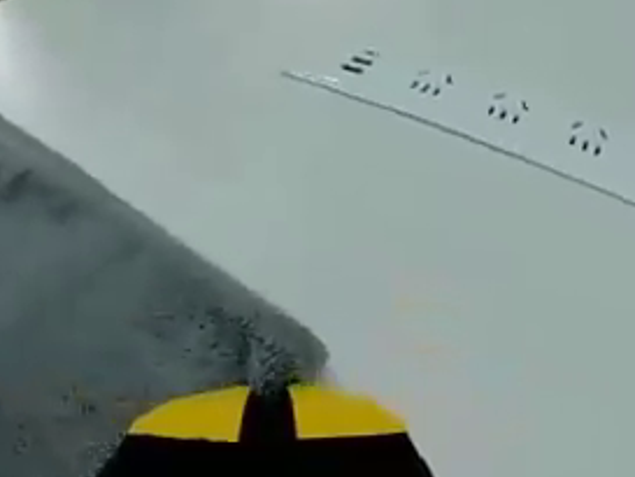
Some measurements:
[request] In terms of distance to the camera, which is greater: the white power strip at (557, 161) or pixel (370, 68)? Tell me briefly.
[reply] pixel (370, 68)
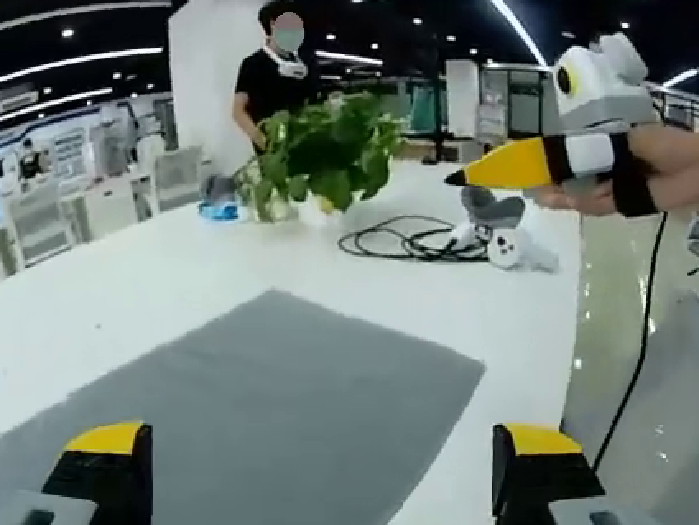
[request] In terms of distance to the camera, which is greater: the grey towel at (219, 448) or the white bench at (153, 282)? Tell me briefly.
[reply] the white bench
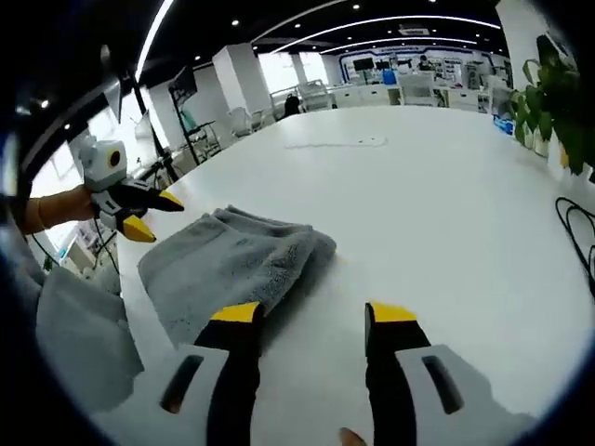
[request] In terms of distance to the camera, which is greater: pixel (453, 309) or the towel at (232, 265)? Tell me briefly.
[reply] the towel at (232, 265)
